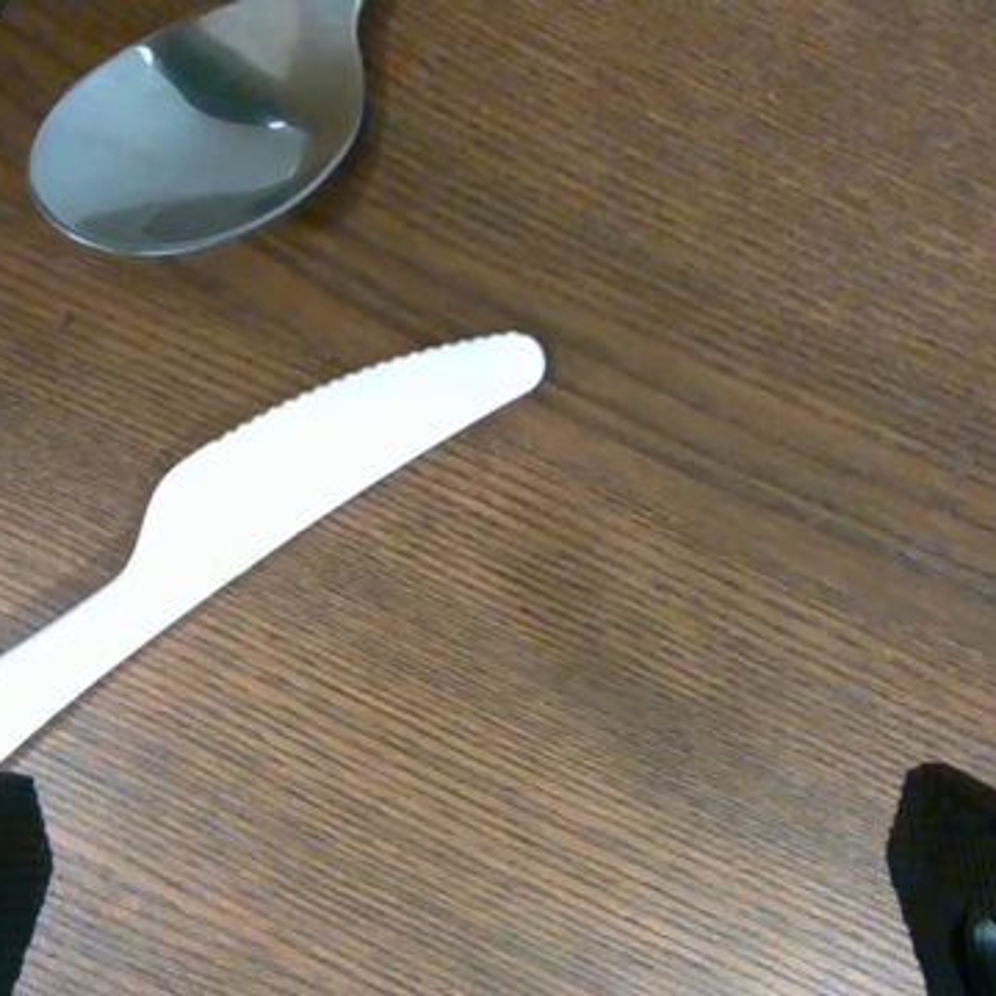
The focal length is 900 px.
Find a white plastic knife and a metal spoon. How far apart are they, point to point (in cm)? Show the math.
White plastic knife: pixel (291, 466), depth: about 16.0 cm
Metal spoon: pixel (200, 134), depth: about 15.0 cm
Difference across the image: about 5.7 cm
Depth difference = 16.0 - 15.0 = 1.0 cm
Straight-line distance = sqrt(difference across the image^2 + depth difference^2) = sqrt(5.7^2 + 1.0^2) = 5.8 cm
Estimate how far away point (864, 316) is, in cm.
16.4
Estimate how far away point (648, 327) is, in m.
0.164
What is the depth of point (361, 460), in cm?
16.0
